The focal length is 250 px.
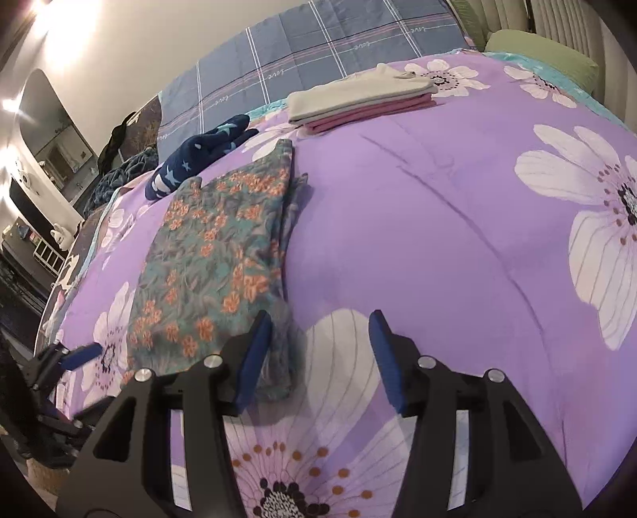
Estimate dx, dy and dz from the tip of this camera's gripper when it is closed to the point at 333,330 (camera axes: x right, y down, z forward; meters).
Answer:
(0.007, 0.008, 0.004)

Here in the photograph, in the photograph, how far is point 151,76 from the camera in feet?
2.977

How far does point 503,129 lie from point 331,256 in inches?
8.49

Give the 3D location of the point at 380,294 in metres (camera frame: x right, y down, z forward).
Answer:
(0.034, 0.024, 0.133)

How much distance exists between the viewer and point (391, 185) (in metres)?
0.175

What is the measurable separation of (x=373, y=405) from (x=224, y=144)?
534 millimetres

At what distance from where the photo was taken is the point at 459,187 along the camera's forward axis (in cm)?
14.4

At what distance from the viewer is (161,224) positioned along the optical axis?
0.941 feet

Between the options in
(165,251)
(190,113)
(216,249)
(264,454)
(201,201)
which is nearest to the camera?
(264,454)

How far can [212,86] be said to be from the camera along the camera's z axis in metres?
0.835

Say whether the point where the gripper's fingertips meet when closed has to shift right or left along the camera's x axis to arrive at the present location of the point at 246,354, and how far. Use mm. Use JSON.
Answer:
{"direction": "left", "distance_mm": 28}

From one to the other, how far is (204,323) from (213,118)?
100.1 centimetres

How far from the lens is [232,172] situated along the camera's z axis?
0.309 metres

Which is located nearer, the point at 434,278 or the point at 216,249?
the point at 434,278

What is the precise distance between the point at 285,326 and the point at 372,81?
390mm

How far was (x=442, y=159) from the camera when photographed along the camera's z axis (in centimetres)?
17.0

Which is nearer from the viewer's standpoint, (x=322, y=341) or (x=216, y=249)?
(x=322, y=341)

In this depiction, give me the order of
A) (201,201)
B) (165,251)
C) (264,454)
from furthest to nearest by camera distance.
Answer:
(201,201) → (165,251) → (264,454)

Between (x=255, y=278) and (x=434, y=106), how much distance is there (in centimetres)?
32.6

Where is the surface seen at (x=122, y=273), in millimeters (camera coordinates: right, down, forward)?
(-363, 39, 341)

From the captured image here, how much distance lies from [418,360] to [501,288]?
6.7cm

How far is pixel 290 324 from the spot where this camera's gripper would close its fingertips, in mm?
26

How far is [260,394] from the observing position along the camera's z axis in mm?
121

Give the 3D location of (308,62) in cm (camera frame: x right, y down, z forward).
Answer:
(-4.1, -74.8, 74.8)

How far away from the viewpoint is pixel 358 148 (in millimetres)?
234

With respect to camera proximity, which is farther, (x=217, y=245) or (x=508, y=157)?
(x=217, y=245)

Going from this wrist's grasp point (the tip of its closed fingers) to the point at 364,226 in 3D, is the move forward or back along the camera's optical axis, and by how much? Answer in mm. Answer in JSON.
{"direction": "forward", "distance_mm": 34}
